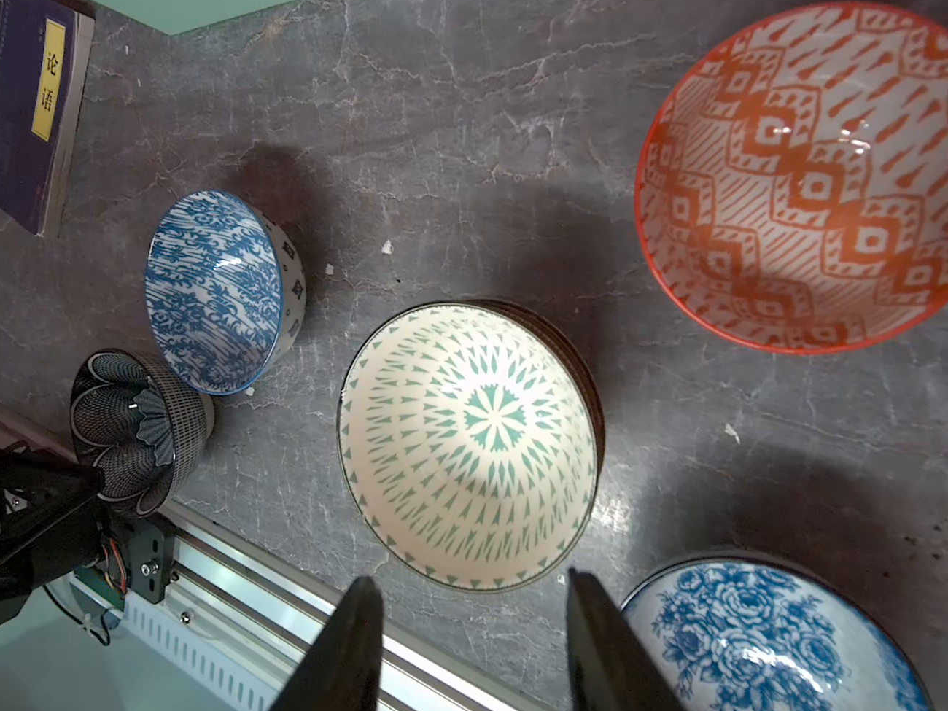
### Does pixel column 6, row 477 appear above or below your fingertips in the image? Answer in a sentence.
Pixel column 6, row 477 appears above the fingertips in the image.

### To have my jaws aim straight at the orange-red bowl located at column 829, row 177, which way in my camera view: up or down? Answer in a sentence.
To face the orange-red bowl located at column 829, row 177 head-on, the arm should shift in its camera frame up.

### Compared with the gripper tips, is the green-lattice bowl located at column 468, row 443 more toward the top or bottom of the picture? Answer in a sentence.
The green-lattice bowl located at column 468, row 443 is nearer the top of the picture than the gripper tips.

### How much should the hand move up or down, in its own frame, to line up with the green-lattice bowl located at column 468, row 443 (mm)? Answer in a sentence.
The TCP, moving up or down in the gripper frame to center on the green-lattice bowl located at column 468, row 443, needs to go 78 mm down.

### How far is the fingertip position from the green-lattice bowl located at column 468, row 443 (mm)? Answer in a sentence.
Measured at the fingertips, my distance to the green-lattice bowl located at column 468, row 443 is 161 mm.

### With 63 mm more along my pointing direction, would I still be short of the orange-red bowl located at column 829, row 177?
yep

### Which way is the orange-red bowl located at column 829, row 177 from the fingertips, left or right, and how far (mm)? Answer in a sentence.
The left-right offset of the orange-red bowl located at column 829, row 177 with respect to the end effector is 157 mm right.

